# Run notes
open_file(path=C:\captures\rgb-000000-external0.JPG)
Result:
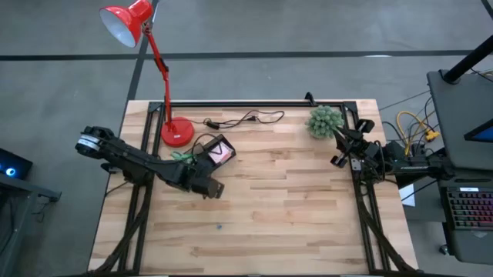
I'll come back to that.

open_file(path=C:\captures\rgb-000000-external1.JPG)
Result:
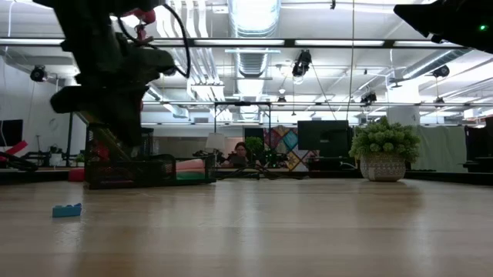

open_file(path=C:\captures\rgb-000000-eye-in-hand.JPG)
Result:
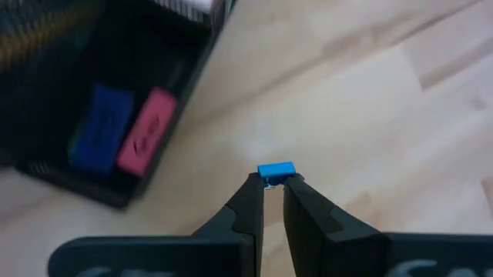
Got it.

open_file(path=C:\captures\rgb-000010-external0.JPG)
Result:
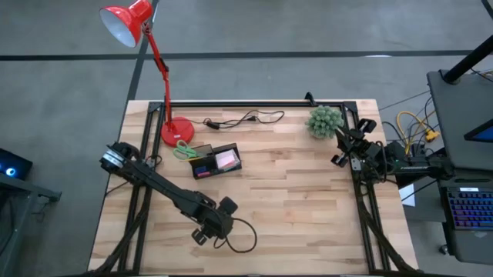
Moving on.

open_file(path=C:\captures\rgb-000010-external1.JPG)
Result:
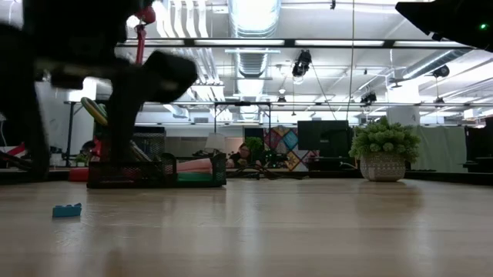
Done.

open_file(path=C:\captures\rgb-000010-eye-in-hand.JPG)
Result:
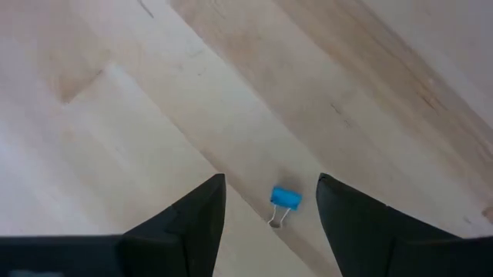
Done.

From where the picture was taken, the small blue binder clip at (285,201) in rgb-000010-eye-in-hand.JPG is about 5 inches away.
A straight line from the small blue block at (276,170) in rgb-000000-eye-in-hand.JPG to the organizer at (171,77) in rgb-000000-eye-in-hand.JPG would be 4 inches long.
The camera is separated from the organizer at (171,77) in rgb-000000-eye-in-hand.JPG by 6 inches.
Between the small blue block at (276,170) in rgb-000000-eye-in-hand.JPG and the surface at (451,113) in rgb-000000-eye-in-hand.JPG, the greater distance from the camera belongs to the surface at (451,113) in rgb-000000-eye-in-hand.JPG.
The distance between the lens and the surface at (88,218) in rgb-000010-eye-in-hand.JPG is 6 inches.
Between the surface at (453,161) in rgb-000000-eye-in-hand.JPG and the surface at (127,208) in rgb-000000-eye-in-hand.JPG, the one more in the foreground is the surface at (127,208) in rgb-000000-eye-in-hand.JPG.
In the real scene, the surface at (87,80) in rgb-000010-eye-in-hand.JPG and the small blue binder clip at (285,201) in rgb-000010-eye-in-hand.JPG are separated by 5 inches, point to point.
